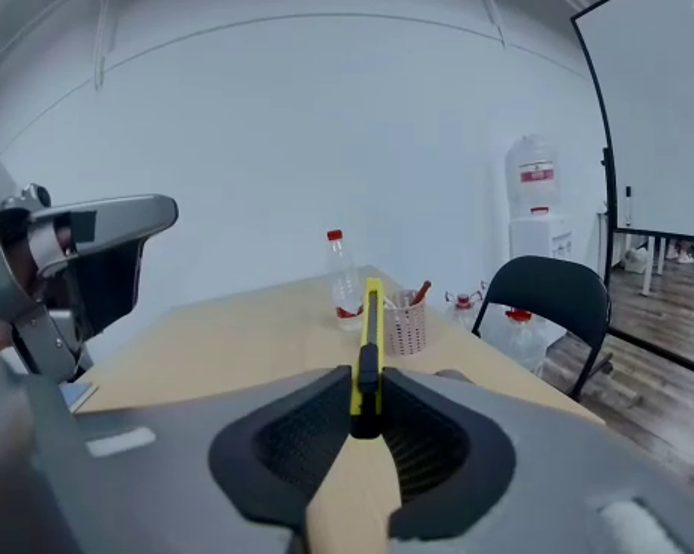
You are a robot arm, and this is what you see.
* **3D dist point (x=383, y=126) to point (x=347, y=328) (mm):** 919
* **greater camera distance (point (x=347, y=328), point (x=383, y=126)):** point (x=383, y=126)
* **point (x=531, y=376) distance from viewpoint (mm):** 247
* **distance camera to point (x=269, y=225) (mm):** 960
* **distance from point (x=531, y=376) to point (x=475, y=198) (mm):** 1085
